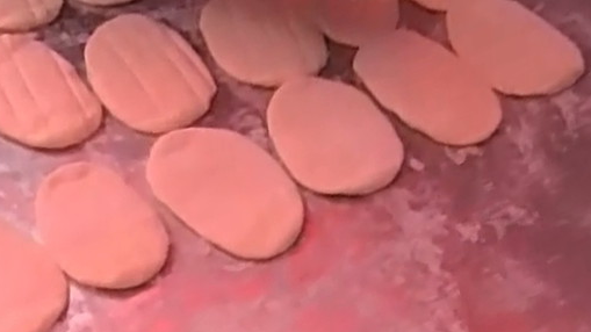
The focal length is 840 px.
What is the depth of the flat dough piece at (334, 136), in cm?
61.7
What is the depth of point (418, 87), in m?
0.657
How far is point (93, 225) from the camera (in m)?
0.550
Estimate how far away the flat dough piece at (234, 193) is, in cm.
59.0
